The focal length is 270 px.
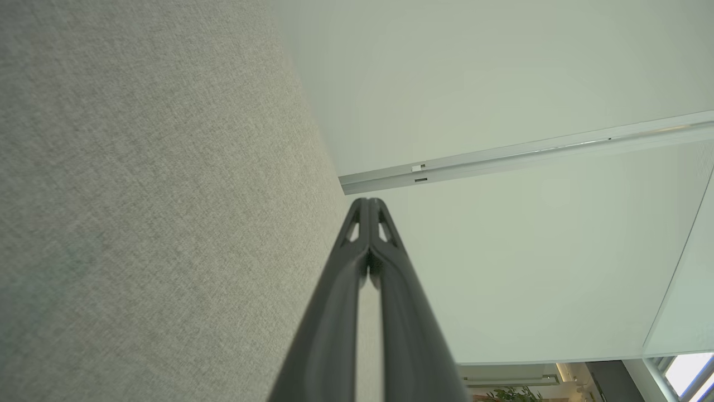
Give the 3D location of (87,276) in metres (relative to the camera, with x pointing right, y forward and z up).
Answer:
(-0.118, 0.112, -0.037)

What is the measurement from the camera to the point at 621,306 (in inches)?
34.23

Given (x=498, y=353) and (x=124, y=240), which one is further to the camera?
(x=498, y=353)

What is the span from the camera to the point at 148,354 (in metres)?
0.130

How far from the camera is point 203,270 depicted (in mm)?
167

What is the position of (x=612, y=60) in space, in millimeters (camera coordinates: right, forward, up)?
(525, 534, 268)

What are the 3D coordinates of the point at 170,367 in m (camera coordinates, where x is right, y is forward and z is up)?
(-0.100, 0.140, -0.095)

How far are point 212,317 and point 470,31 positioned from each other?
0.652 metres

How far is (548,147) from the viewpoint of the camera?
25.49 inches

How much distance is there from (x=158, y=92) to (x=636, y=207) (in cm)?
100.9

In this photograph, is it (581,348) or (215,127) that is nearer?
(215,127)

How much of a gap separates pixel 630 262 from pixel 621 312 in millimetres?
247

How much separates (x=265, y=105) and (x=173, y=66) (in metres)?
0.097

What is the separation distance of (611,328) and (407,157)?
38.90 inches

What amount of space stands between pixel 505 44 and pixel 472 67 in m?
0.074

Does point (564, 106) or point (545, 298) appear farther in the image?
point (545, 298)

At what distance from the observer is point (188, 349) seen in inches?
5.93

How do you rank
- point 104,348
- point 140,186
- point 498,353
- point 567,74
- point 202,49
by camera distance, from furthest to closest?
1. point 498,353
2. point 567,74
3. point 202,49
4. point 140,186
5. point 104,348

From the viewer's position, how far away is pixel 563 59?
1.805 ft

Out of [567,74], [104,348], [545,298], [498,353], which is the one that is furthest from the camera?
[498,353]

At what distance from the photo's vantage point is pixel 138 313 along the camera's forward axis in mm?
129

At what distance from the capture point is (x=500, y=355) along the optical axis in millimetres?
1142

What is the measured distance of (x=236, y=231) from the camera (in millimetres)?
197
